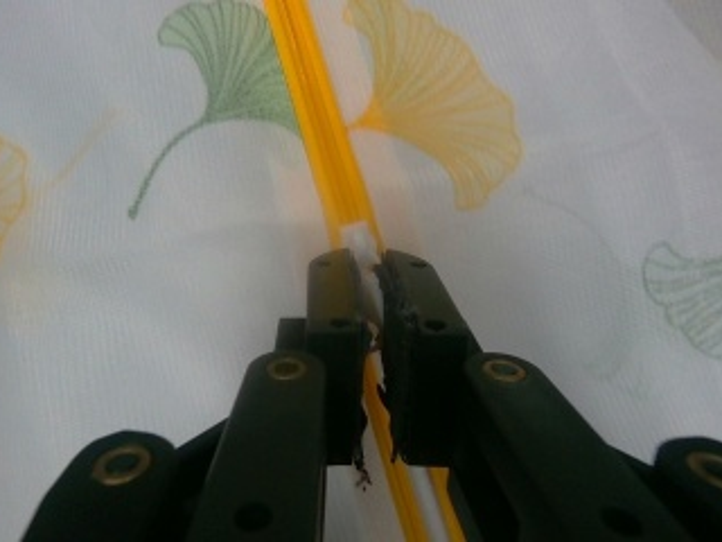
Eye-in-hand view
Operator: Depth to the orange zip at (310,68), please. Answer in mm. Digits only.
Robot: 129
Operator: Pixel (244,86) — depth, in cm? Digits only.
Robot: 12.7
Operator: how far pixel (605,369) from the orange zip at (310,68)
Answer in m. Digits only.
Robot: 0.110
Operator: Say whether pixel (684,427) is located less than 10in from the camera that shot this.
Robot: Yes.
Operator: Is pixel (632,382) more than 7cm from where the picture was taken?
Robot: Yes.
